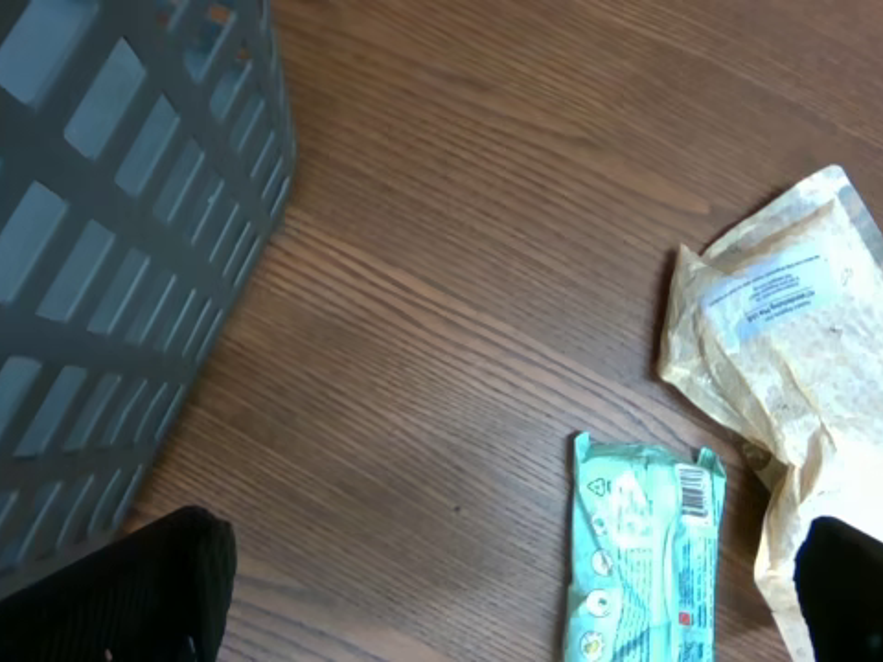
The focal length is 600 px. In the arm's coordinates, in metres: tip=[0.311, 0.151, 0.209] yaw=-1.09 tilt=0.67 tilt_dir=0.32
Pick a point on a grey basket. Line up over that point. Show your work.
Grey basket: at (107, 129)
Where the gripper would land: (454, 482)
Error right in the picture ≈ -0.090 m
Error up in the picture ≈ 0.089 m
Picture right, in the arm's axes = (cos(yaw), sin(yaw)) = (cos(-1.09), sin(-1.09)) = (0.462, -0.887)
Picture up, in the arm's axes = (-sin(yaw), cos(yaw)) = (0.887, 0.462)
Move = error right × picture right + error up × picture up = -0.090 × (0.462, -0.887) + 0.089 × (0.887, 0.462) = (0.037, 0.121) m
Target = tip + move = (0.311, 0.151) + (0.037, 0.121) = (0.348, 0.272) m
Distance to move = √(0.037² + 0.121²) = 0.127 m
Lined up before moving (within 0.02 m)? 0.127 ≥ 0.02, so no
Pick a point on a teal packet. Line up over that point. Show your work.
Teal packet: at (646, 508)
Where the gripper would land: (454, 482)
Error right in the picture ≈ 0.093 m
Error up in the picture ≈ -0.011 m
Picture right, in the arm's axes = (cos(yaw), sin(yaw)) = (cos(-1.09), sin(-1.09)) = (0.462, -0.887)
Picture up, in the arm's axes = (-sin(yaw), cos(yaw)) = (0.887, 0.462)
Move = error right × picture right + error up × picture up = 0.093 × (0.462, -0.887) + (-0.011) × (0.887, 0.462) = (0.033, -0.088) m
Target = tip + move = (0.311, 0.151) + (0.033, -0.088) = (0.344, 0.063) m
Distance to move = √(0.033² + (-0.088)²) = 0.094 m
Lined up before moving (within 0.02 m)? 0.094 ≥ 0.02, so no
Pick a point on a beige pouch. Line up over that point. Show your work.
Beige pouch: at (810, 352)
Where the gripper would land: (454, 482)
Error right in the picture ≈ 0.169 m
Error up in the picture ≈ 0.064 m
Picture right, in the arm's axes = (cos(yaw), sin(yaw)) = (cos(-1.09), sin(-1.09)) = (0.462, -0.887)
Picture up, in the arm's axes = (-sin(yaw), cos(yaw)) = (0.887, 0.462)
Move = error right × picture right + error up × picture up = 0.169 × (0.462, -0.887) + 0.064 × (0.887, 0.462) = (0.135, -0.120) m
Target = tip + move = (0.311, 0.151) + (0.135, -0.120) = (0.446, 0.031) m
Distance to move = √(0.135² + (-0.120)²) = 0.181 m
Lined up before moving (within 0.02 m)? 0.181 ≥ 0.02, so no
